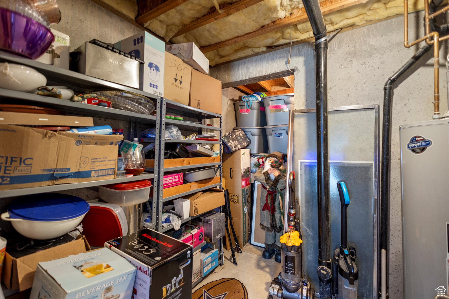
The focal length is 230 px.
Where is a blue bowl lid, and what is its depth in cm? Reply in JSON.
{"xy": [48, 207], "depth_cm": 109.6}
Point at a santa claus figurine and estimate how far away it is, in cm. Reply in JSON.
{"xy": [272, 203], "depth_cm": 248.6}
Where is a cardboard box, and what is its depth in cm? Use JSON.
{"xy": [156, 264], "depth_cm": 105.8}
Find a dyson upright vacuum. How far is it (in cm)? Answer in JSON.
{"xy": [291, 257], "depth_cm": 168.0}
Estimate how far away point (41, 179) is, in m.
1.037
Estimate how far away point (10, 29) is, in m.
0.956
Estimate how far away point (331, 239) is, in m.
1.805
